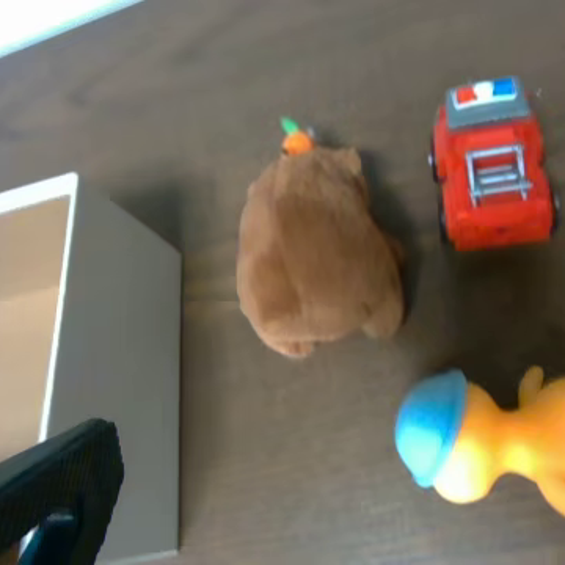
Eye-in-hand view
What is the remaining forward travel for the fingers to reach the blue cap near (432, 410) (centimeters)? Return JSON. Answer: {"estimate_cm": 10.9}
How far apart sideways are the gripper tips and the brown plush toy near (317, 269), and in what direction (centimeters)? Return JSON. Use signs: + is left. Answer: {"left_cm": 1.9}
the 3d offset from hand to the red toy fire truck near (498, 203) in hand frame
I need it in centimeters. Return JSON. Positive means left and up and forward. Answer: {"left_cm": -6.8, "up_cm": 0.2, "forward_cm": 17.0}
